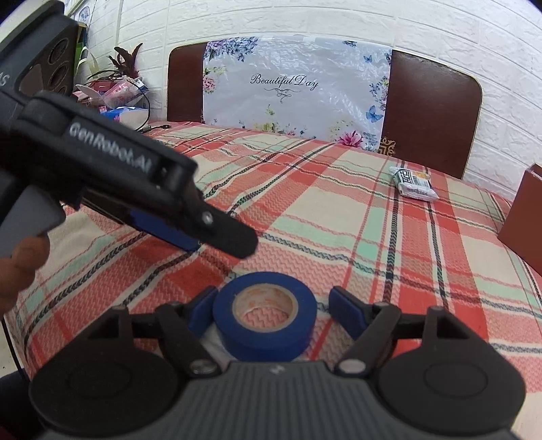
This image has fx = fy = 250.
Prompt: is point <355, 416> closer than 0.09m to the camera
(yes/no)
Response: yes

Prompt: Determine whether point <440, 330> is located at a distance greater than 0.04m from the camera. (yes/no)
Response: yes

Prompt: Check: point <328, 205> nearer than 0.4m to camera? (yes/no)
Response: yes

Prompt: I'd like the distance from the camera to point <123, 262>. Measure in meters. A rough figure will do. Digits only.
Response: 0.16

